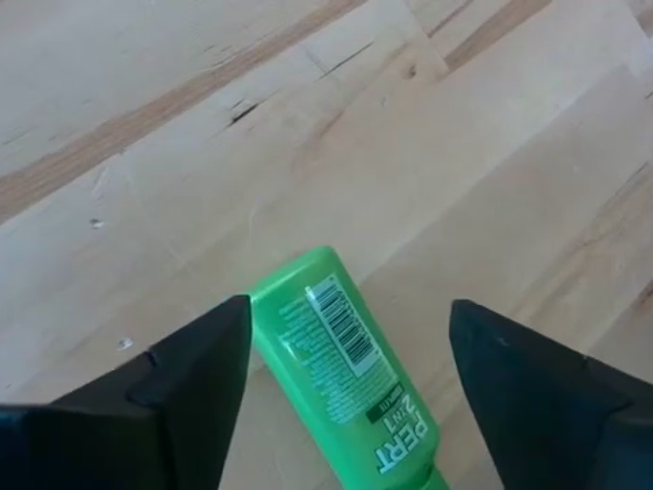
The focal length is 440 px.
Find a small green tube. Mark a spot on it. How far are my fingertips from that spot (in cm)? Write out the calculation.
Where the fingertips would meet: at (353, 325), depth ≈ 11.0 cm
Small green tube: at (344, 368), depth ≈ 13.6 cm
Forward = object depth − fingertip depth = 13.6 − 11.0 = 2.6 cm
Right of the fingertips ≈ 0.0 cm
Down from the fingertips ≈ 1.8 cm
Straight-line distance = √(forward² + right² + down²) = √(2.6² + 0.0² + 1.8²) = 3.2 cm
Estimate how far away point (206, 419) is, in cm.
7.4
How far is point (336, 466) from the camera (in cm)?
13.9
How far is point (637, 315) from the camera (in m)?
0.204
